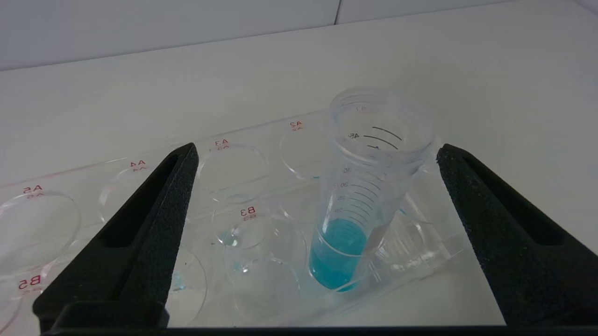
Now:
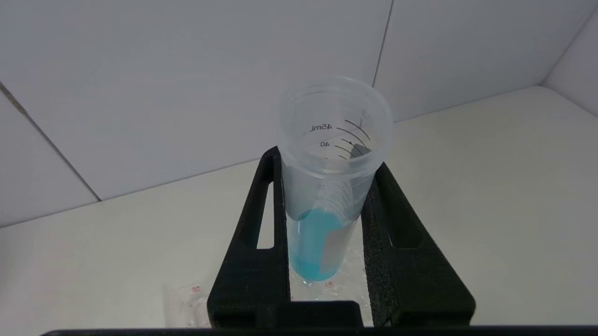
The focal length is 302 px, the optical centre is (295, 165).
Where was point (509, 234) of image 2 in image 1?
[545, 167]
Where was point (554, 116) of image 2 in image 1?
[580, 29]
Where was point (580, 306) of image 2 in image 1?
out of view
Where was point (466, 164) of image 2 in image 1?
[478, 76]
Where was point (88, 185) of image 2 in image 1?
out of view
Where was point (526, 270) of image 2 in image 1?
[575, 218]
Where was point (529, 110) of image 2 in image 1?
[549, 21]
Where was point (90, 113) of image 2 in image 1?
out of view
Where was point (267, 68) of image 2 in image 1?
out of view
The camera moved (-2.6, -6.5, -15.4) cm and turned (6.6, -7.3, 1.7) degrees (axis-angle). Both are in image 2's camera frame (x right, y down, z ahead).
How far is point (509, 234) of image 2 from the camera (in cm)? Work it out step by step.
Same point in image 1: (545, 167)
Lens distortion: small
Without the rotation = (545, 167) rotated by (-6.6, 7.3, -1.7) degrees = (620, 195)
Disparity in x = 620 − 509 = 111 px
Pixels from centre = 620 − 295 = 325 px
Depth = (focal length × move right − pixels from centre × move ahead) ÷ disparity = (302 × (-2.6) − 325 × (-15.4)) ÷ 111 = (-785.2 − (-5005)) ÷ 111 = 4219.8 ÷ 111 = 38.0 cm
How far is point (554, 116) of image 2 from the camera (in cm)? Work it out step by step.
Same point in image 1: (580, 29)
Lens distortion: small
Without the rotation = (580, 29) rotated by (-6.6, 7.3, -1.7) degrees = (641, 44)
Disparity in x = 641 − 554 = 87 px
Pixels from centre = 641 − 295 = 346 px
Depth = (focal length × move right − pixels from centre × move ahead) ÷ disparity = (302 × (-2.6) − 346 × (-15.4)) ÷ 87 = (-785.2 − (-5328.4)) ÷ 87 = 4543.2 ÷ 87 = 52.2 cm
